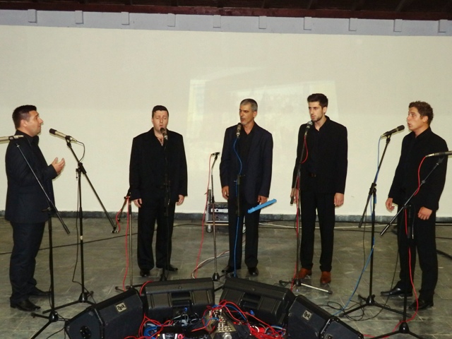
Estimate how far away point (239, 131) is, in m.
5.655
